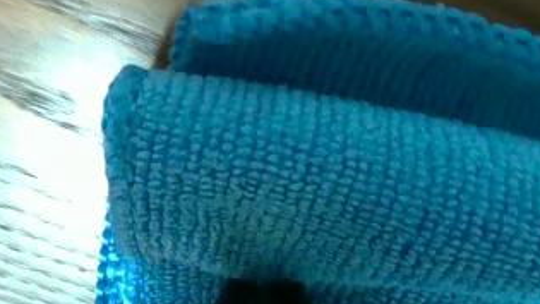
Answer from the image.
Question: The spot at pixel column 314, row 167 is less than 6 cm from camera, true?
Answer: no

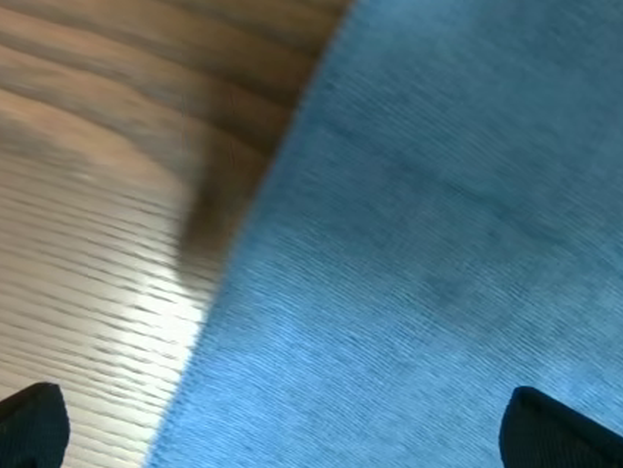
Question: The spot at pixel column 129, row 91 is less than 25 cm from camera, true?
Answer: yes

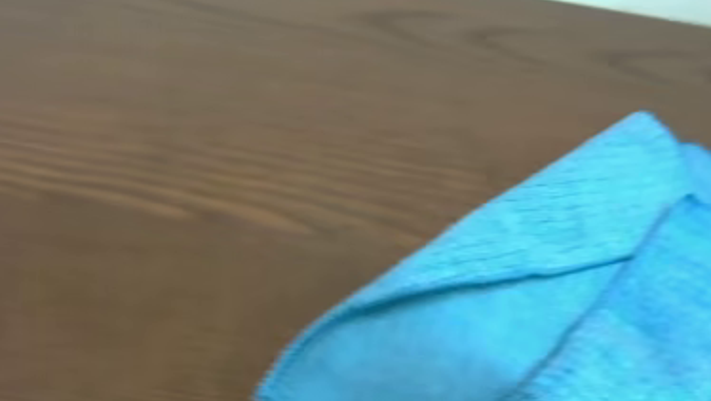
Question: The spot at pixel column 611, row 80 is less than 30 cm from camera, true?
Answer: no

